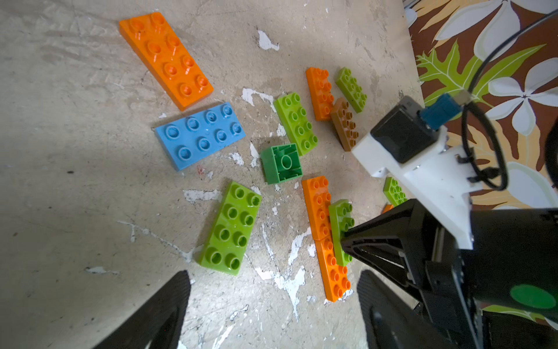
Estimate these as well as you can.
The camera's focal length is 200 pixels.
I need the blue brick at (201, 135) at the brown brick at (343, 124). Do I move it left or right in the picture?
Right
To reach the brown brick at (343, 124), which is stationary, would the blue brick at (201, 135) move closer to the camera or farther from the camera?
Farther
